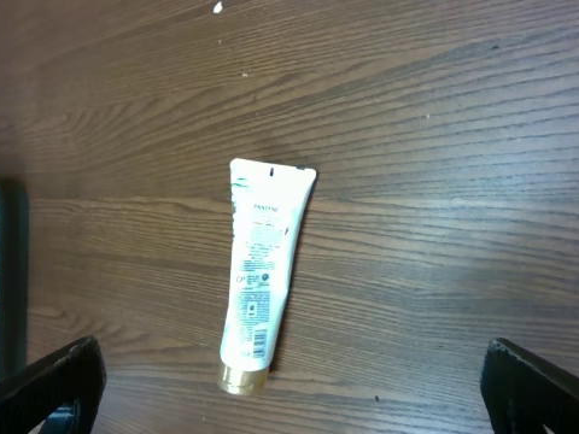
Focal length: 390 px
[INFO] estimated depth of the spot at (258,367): 14 inches
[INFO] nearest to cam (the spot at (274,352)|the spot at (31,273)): The spot at (274,352)
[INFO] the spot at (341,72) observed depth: 14 inches
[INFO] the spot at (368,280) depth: 13 inches
